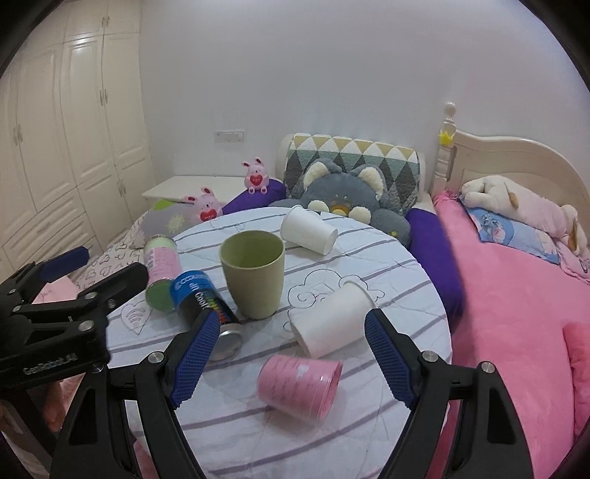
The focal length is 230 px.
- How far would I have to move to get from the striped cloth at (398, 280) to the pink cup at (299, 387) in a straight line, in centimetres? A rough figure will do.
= 26
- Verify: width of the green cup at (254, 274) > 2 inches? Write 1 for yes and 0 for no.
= 1
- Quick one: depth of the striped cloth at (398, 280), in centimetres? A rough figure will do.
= 35
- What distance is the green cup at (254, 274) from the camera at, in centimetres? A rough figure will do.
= 24
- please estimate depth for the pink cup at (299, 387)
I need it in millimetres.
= 170
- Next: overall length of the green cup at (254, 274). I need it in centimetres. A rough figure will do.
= 12
